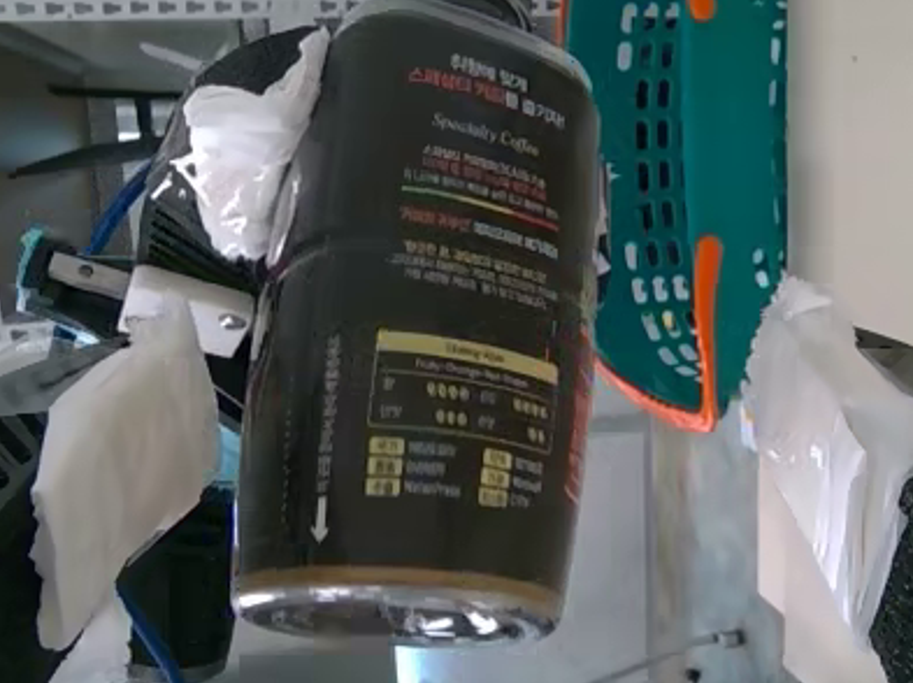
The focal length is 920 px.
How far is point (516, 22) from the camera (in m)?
0.219
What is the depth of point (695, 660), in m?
2.783
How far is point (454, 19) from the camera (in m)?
0.188
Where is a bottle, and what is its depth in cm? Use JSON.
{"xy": [421, 312], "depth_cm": 16.2}
